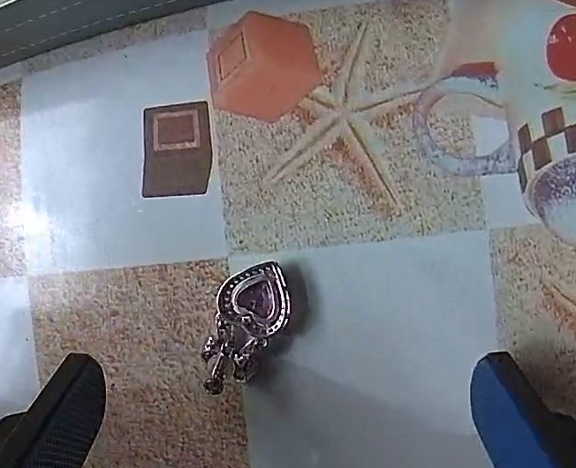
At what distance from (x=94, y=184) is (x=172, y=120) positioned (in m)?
0.029

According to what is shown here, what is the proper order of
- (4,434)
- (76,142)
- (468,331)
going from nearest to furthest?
(4,434), (468,331), (76,142)

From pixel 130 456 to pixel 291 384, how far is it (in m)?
0.054

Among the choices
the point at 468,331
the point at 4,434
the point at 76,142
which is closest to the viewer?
the point at 4,434

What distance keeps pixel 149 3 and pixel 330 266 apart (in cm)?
8.5

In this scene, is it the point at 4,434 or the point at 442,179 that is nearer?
the point at 4,434

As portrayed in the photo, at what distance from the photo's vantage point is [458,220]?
12.9 cm

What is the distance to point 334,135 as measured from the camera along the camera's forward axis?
0.444 feet

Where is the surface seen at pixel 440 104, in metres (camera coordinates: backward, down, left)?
(-0.130, -0.032, -0.038)

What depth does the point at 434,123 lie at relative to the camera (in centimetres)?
13.0

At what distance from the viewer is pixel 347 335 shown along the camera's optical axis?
0.437ft

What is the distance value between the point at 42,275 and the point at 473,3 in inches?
5.71

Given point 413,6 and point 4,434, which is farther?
point 413,6

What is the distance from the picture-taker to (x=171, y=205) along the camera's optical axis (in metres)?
0.144

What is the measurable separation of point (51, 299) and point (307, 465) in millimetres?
88

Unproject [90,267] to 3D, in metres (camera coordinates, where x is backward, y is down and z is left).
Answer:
(-0.148, 0.010, 0.056)

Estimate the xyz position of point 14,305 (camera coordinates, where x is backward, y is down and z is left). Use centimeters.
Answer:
(-15.4, 2.3, 8.5)

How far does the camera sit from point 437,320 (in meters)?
0.129

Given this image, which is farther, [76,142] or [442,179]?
[76,142]

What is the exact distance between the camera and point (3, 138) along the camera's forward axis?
0.157 metres

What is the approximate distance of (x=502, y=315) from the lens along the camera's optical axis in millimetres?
125

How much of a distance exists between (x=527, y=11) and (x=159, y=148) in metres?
0.107

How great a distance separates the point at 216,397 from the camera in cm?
14.0
